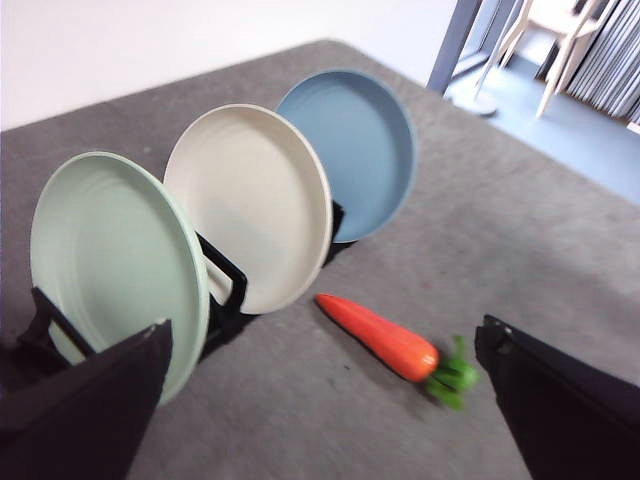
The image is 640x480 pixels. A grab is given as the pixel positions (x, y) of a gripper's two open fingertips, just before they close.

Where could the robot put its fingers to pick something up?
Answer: [[354, 361], [400, 321]]

